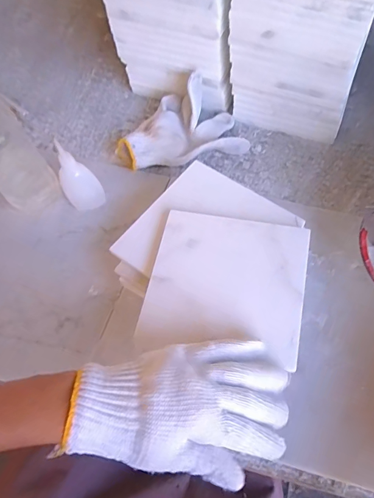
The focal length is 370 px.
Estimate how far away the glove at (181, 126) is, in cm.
50.0
